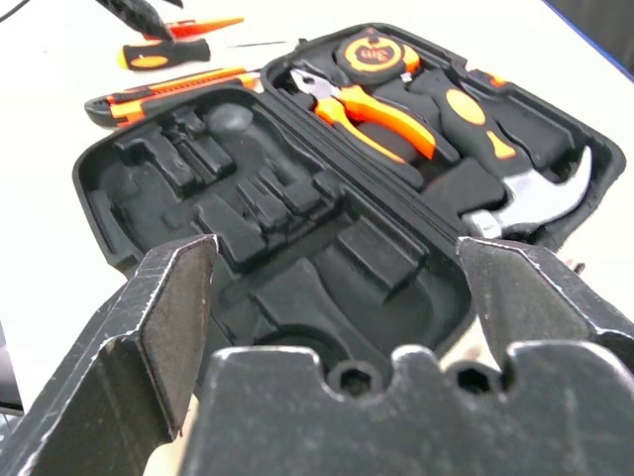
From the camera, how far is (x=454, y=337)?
18.0cm

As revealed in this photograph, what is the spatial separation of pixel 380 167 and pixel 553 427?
0.671ft

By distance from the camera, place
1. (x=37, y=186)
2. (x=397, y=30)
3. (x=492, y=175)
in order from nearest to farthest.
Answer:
(x=492, y=175), (x=37, y=186), (x=397, y=30)

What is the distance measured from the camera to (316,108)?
0.290 m

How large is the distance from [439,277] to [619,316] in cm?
14.7

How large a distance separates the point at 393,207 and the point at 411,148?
65 millimetres

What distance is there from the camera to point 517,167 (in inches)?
9.57

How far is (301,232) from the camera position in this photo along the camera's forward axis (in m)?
0.230

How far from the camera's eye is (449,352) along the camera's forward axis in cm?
18.2

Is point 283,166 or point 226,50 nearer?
point 283,166

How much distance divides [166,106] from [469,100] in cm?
21.6

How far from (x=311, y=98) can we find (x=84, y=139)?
0.183m

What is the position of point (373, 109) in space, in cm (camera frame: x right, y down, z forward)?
(4.5, -9.1, 27.8)

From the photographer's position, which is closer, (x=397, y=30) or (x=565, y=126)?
(x=565, y=126)

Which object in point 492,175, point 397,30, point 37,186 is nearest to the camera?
point 492,175

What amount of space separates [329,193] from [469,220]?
0.271 feet

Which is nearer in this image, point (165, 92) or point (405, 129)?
point (405, 129)

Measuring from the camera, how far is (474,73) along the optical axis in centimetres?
29.3

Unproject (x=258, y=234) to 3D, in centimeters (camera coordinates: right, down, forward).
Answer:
(-3.0, -0.2, 22.5)

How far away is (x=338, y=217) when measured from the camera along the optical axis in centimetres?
23.6

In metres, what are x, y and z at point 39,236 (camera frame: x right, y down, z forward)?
(-0.178, -0.001, 0.255)

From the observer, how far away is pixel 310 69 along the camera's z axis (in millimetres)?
313

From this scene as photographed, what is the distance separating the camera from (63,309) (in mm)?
225
